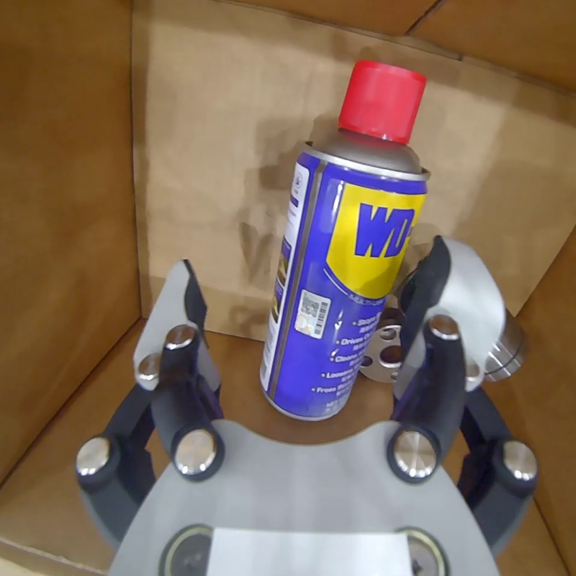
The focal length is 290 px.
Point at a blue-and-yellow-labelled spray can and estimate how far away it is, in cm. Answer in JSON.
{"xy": [358, 191], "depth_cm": 11.3}
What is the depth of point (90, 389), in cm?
16.8
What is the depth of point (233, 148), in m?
0.170
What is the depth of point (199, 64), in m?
0.150
